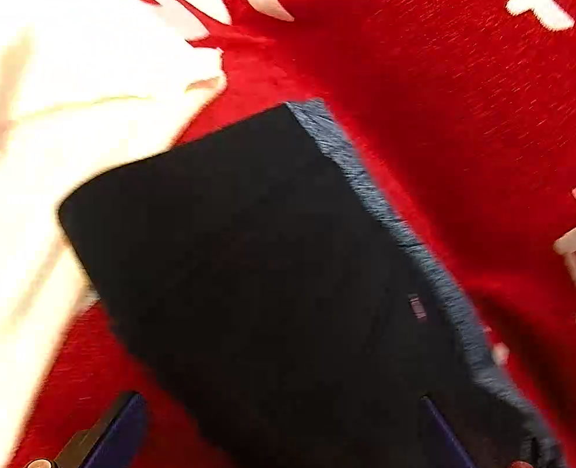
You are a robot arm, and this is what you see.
Out of the spot at column 135, row 211 and the spot at column 433, row 354, which is closer in?
spot at column 135, row 211
How far does the camera sit from the spot at column 30, row 467 in cm? Leave out the unit.
5.6
Tell me how far it is between the spot at column 96, row 129 and the spot at column 334, row 221. Use cm. Leave out the unit.
13.0
